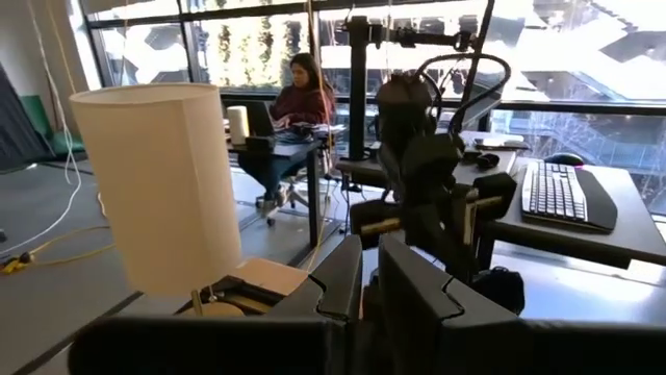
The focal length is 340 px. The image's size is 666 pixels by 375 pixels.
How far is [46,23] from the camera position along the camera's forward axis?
4.037 metres

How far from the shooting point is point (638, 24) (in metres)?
2.318

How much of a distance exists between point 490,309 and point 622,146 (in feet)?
11.038

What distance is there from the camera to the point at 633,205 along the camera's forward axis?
84.5 centimetres

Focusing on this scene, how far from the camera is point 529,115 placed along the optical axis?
9.048ft

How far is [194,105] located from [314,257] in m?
1.992

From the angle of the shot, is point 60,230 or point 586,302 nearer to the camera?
point 586,302

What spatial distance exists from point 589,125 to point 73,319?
12.121 feet

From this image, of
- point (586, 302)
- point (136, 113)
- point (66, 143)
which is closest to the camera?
point (136, 113)

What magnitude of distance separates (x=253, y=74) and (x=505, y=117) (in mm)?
2494

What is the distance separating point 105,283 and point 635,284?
10.385 ft

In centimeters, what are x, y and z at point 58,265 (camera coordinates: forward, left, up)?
(224.4, 186.8, -49.9)

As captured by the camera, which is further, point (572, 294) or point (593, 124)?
point (593, 124)

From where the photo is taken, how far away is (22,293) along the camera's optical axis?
1977mm

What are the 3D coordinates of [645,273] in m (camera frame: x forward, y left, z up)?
(2.043, -1.896, -0.505)

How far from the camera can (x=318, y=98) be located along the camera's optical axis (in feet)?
8.103

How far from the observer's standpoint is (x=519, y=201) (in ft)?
2.873

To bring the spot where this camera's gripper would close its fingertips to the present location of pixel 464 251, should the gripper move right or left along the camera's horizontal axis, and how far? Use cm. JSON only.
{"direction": "right", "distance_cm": 11.5}

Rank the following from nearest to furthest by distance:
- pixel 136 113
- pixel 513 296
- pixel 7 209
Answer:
pixel 136 113
pixel 513 296
pixel 7 209

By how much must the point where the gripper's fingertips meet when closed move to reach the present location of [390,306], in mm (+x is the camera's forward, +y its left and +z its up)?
(-24, -4, -11)

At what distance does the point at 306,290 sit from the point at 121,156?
1.214 feet

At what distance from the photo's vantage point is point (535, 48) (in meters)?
2.581

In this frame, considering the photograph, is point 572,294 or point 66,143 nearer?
point 572,294

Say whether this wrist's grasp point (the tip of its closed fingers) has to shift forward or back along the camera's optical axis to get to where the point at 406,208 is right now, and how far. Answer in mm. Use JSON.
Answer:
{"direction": "forward", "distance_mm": 250}

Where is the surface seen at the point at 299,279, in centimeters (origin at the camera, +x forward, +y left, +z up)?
(71.0, 7.8, -18.7)

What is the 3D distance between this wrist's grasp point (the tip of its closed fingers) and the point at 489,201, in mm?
315

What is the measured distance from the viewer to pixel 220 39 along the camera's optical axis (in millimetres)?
3559
